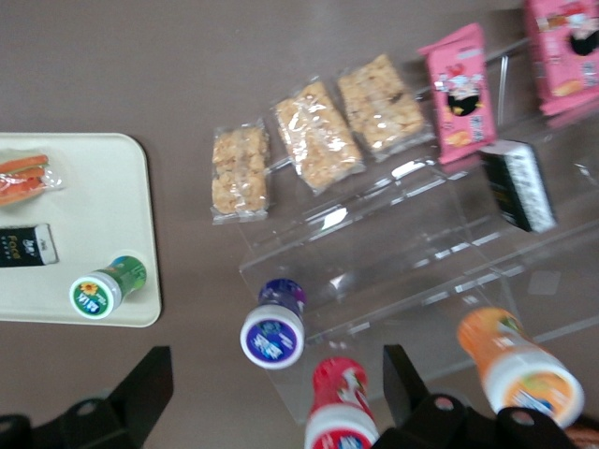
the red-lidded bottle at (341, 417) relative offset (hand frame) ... Right by 3.6 cm, down by 10.0 cm and forward by 9.4 cm
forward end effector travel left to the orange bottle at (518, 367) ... 7.8 cm
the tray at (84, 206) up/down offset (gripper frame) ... Up by 3.7 cm
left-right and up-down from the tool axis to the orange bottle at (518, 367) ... Right by 15.2 cm and down by 5.2 cm
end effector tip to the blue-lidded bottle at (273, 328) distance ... 15.8 cm
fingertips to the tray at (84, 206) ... 43.7 cm
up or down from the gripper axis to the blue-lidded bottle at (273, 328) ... Down
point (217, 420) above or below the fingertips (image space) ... Below
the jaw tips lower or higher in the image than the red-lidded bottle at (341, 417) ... Higher
